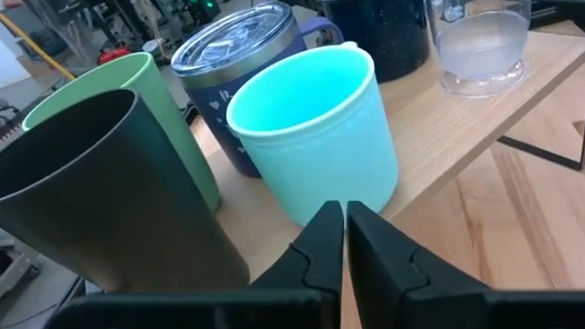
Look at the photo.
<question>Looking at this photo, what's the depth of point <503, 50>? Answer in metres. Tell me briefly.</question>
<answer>The distance from the camera to point <503, 50> is 0.251 metres.</answer>
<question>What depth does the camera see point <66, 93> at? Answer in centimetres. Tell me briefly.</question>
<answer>Point <66, 93> has a depth from the camera of 25.4 centimetres.</answer>
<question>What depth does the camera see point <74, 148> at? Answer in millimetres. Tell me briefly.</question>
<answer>Point <74, 148> sits 188 millimetres from the camera.</answer>
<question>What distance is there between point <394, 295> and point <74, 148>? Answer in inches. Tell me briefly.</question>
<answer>The segment joining point <394, 295> and point <74, 148> has a length of 7.1 inches.</answer>
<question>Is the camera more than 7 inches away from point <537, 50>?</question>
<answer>Yes.</answer>
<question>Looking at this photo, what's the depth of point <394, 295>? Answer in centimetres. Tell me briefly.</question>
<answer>In camera coordinates, point <394, 295> has a depth of 6.4 centimetres.</answer>
